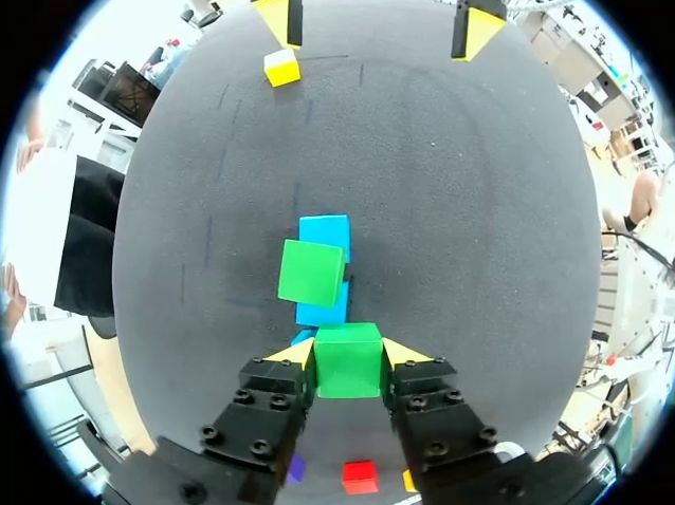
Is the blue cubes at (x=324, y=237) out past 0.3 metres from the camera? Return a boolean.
false

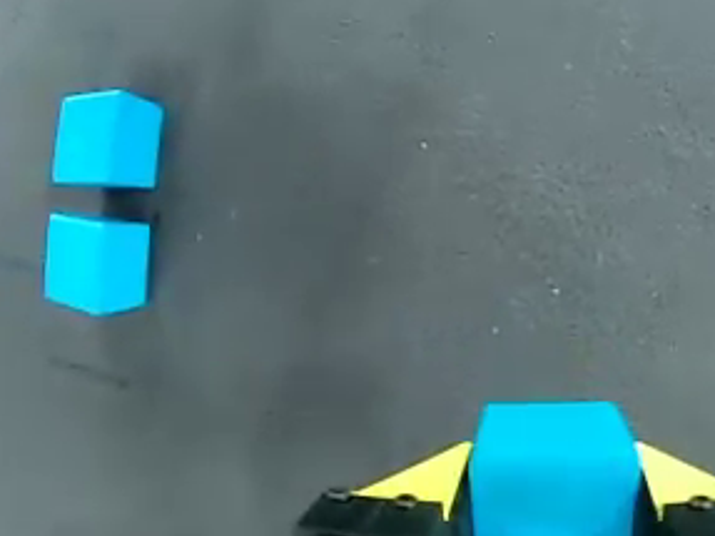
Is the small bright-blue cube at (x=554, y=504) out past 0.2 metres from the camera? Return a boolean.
false

